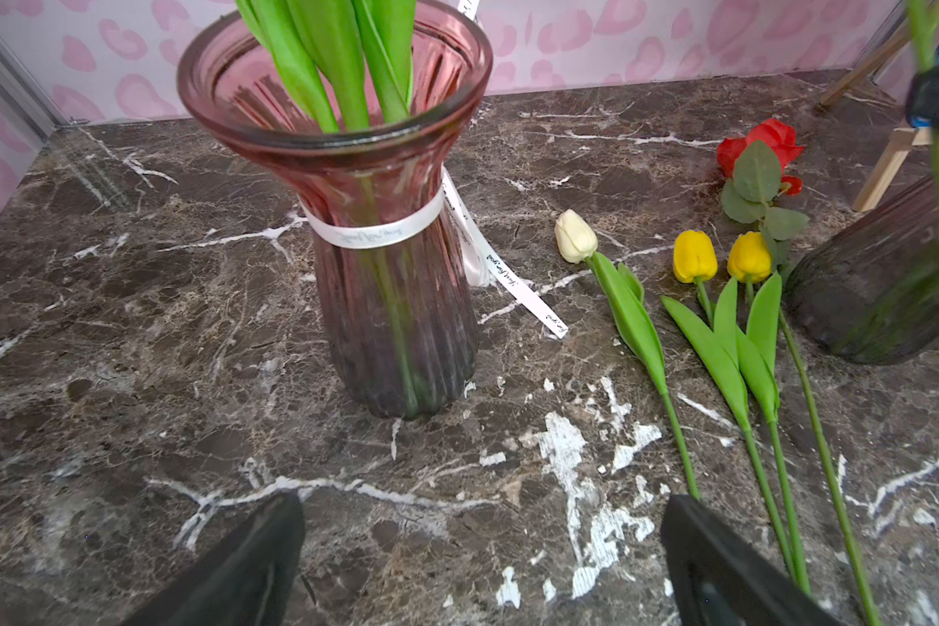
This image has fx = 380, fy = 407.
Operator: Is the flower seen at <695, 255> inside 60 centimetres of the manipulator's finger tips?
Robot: yes
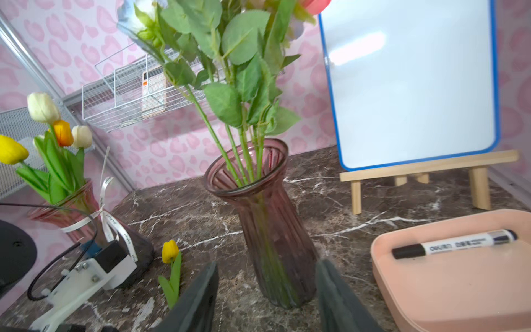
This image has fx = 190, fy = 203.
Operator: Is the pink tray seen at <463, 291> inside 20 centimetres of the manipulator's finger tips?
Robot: no
